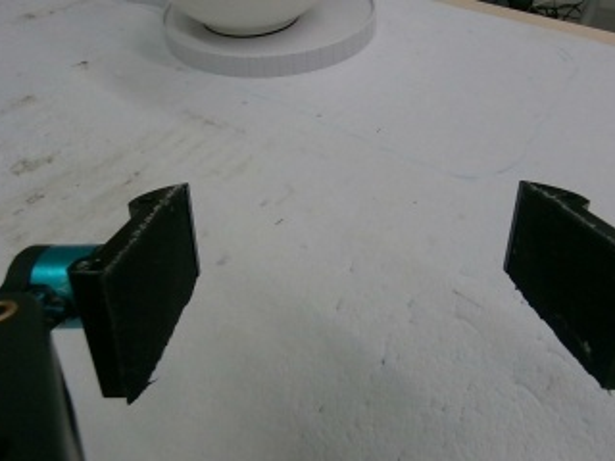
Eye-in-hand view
**Question:** Tell me how far into the scene pixel <195, 31> sits, measured from the camera. (in meters)
**Answer:** 0.304 m

**Question:** Has pixel <414, 438> got more than 0.28 m of space between it and the camera?
**Answer:** no

**Question:** distance camera pixel <170, 435>
(in meters)
**Answer:** 0.138 m

**Question:** Which is nearer to us in this shot, pixel <483, 319> or pixel <600, 52>?
**Answer:** pixel <483, 319>

